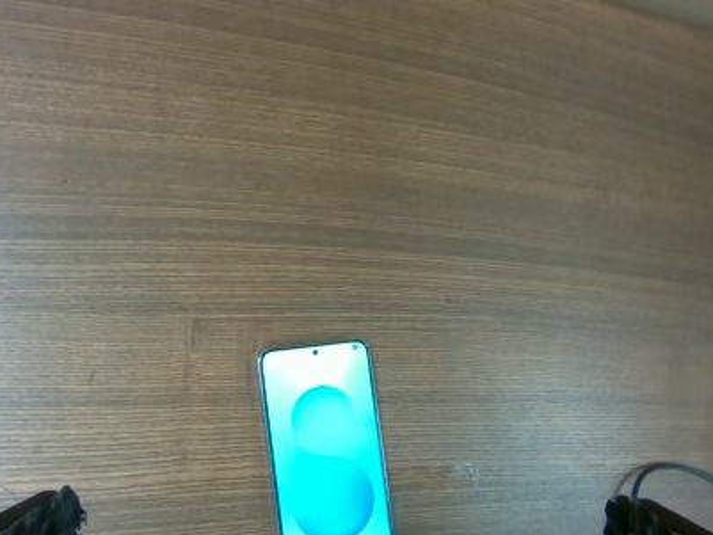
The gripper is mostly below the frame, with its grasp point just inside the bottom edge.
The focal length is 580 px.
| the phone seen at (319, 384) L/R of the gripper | Left. |
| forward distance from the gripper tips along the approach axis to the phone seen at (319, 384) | 0.225 meters. |
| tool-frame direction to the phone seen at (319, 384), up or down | Down. |
